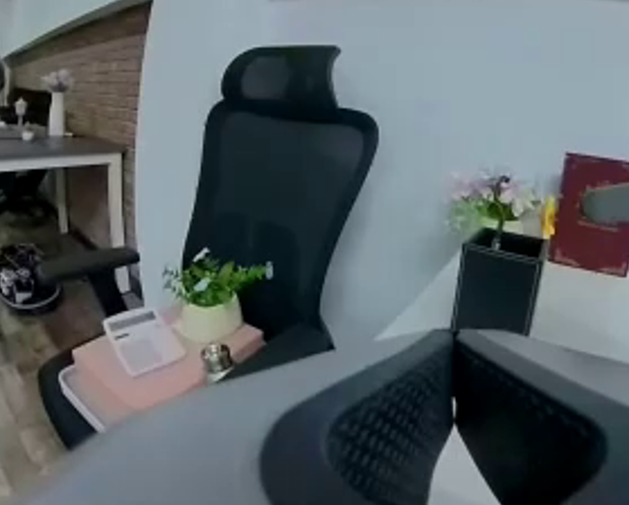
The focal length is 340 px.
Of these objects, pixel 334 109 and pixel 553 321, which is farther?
pixel 334 109

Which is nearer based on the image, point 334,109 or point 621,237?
point 621,237

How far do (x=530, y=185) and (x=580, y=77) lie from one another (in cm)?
27.4

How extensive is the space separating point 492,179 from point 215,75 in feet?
2.630

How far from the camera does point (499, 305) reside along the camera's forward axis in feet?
1.048

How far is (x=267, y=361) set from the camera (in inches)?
20.30

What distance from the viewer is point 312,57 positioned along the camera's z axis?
680mm

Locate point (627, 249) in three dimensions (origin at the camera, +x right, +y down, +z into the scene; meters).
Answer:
(0.544, 0.025, 0.442)

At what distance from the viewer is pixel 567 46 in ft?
1.531

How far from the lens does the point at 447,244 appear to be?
2.505 ft

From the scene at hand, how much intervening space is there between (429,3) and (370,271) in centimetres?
70.1

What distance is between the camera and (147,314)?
773 millimetres

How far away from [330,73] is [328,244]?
0.356 meters

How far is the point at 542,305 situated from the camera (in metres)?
0.416

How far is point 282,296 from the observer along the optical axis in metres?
0.783

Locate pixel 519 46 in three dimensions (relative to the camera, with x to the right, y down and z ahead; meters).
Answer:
(0.405, -0.430, 0.530)

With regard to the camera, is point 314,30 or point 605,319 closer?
point 605,319

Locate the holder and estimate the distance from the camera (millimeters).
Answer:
(499, 282), 314 millimeters
